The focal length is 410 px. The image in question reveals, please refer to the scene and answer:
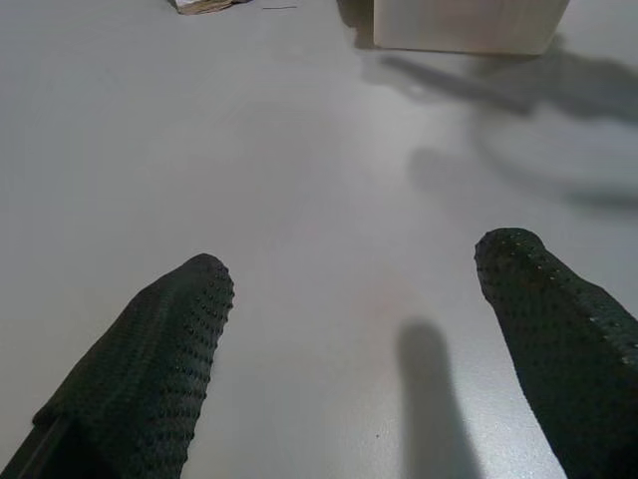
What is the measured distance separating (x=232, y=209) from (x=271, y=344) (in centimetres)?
6.2

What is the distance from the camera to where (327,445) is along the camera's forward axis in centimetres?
10.8

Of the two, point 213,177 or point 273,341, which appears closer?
point 273,341

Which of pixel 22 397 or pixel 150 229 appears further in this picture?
pixel 150 229

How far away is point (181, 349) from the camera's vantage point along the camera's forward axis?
70mm

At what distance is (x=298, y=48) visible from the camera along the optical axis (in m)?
0.240

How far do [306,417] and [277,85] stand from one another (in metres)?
0.170

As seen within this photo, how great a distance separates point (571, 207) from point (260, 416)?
0.457ft

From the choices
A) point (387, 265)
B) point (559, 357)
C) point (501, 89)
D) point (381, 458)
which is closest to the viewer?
point (559, 357)

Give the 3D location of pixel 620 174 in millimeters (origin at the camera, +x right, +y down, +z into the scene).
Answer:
(126, -26, 169)

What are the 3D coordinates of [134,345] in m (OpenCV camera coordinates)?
(-0.030, 0.017, 0.063)

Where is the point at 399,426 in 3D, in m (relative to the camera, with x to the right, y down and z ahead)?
(0.021, 0.053, 0.111)

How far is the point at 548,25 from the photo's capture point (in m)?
0.212

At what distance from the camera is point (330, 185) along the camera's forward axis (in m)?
0.169

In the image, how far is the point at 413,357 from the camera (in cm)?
12.2

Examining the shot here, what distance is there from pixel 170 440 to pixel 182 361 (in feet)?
0.041

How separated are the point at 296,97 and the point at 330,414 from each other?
15.7 centimetres

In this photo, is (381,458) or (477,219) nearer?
(381,458)

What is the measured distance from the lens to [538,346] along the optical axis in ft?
0.244

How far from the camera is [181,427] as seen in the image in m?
0.069

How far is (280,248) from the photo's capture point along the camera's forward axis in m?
0.149

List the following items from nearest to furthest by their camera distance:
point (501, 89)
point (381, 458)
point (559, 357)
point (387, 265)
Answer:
point (559, 357) → point (381, 458) → point (387, 265) → point (501, 89)

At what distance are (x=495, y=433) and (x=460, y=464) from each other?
13mm
